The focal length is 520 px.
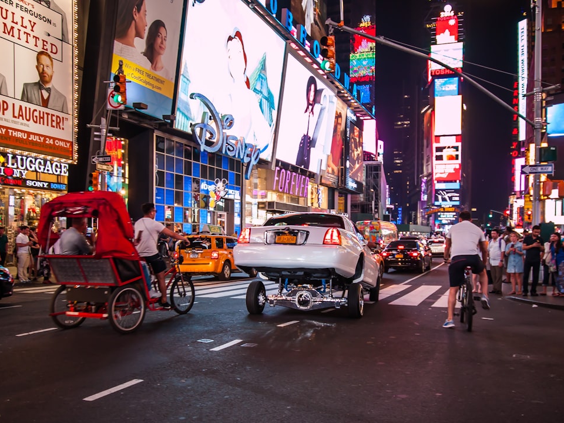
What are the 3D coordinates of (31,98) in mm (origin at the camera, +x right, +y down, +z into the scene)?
(-10260, -4630, 21063)

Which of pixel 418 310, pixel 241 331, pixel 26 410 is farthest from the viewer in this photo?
pixel 418 310

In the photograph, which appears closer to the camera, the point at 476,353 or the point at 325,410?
the point at 325,410

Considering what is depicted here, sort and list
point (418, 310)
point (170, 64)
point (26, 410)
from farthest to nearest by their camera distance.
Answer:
point (170, 64) > point (418, 310) > point (26, 410)

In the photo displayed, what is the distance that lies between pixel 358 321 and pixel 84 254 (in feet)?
16.0

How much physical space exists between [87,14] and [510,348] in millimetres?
24696

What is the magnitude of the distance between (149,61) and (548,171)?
20011 mm

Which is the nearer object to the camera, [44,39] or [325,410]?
[325,410]

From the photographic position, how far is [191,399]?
4778 millimetres

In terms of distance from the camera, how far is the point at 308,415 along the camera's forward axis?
442 cm

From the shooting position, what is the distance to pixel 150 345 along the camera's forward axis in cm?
712

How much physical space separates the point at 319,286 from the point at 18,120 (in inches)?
632

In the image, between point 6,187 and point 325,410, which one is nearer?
point 325,410

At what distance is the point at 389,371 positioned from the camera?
5965 millimetres

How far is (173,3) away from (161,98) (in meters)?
5.21

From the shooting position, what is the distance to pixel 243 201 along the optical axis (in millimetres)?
41723

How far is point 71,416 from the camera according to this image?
14.1 ft

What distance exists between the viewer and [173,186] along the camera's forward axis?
3256 centimetres

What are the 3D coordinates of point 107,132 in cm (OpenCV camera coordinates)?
(-775, -350, 2285)

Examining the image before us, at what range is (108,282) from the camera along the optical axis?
788 cm

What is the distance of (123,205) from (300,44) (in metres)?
42.3

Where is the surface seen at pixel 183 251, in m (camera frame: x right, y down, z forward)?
(-3.50, 1.42, 18.25)

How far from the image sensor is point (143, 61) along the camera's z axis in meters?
26.9
